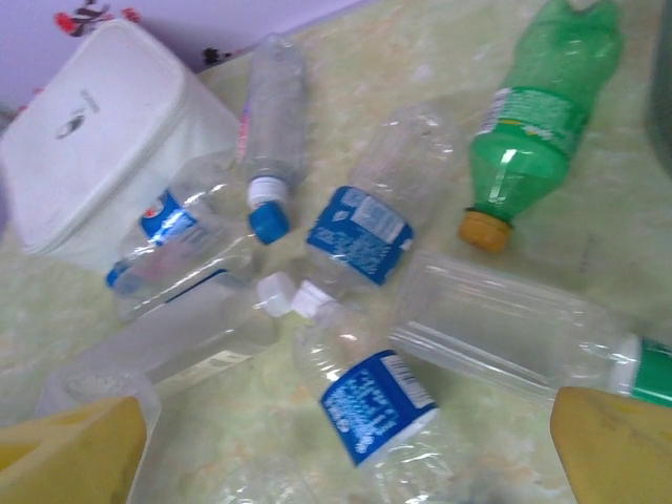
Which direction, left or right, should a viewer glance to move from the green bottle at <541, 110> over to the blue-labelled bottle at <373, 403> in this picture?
left

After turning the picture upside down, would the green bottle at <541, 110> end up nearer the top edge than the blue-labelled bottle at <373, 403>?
no

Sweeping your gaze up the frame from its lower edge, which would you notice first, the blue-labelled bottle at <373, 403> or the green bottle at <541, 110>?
the blue-labelled bottle

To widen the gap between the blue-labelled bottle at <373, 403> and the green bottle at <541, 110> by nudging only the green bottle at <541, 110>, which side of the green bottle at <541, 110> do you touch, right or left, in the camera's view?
left

